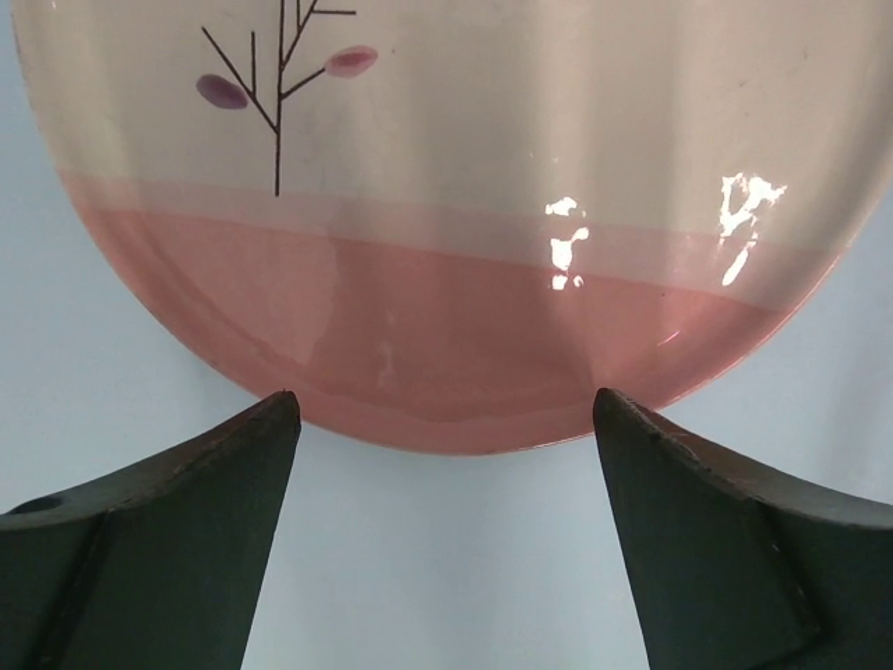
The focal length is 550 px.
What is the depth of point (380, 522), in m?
0.187
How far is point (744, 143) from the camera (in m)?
0.133
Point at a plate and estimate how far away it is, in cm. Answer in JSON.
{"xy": [438, 217], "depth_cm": 14.4}
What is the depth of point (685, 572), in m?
0.093
